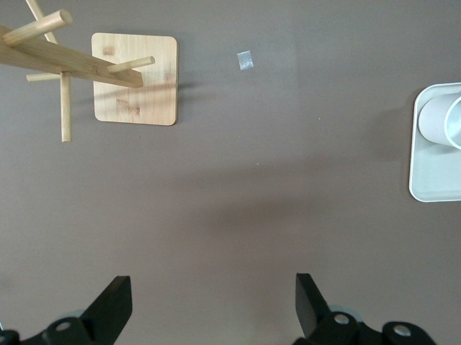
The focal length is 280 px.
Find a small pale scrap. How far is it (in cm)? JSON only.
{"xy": [245, 60], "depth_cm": 50.8}
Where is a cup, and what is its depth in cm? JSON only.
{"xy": [441, 118], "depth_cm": 44.2}
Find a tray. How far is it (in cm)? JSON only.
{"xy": [432, 190], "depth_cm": 53.7}
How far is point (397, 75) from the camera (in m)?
0.497
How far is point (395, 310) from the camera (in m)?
0.601
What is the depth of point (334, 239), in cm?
57.3
